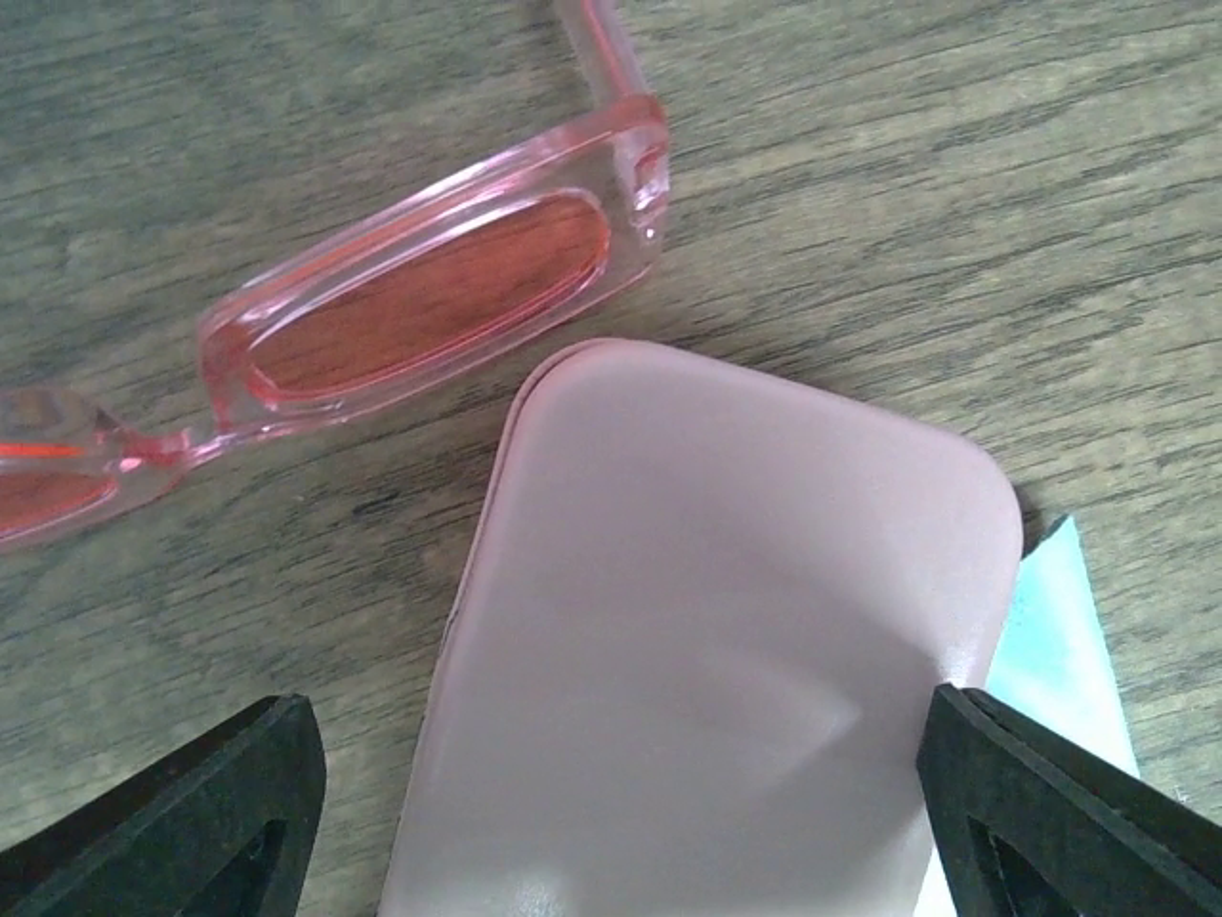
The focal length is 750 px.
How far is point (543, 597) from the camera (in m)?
0.09
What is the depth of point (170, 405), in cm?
12.0
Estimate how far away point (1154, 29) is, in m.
0.12
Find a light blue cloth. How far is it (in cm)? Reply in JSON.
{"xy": [1051, 669], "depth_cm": 12.1}
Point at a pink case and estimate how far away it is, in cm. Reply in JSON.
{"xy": [736, 568], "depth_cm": 9.4}
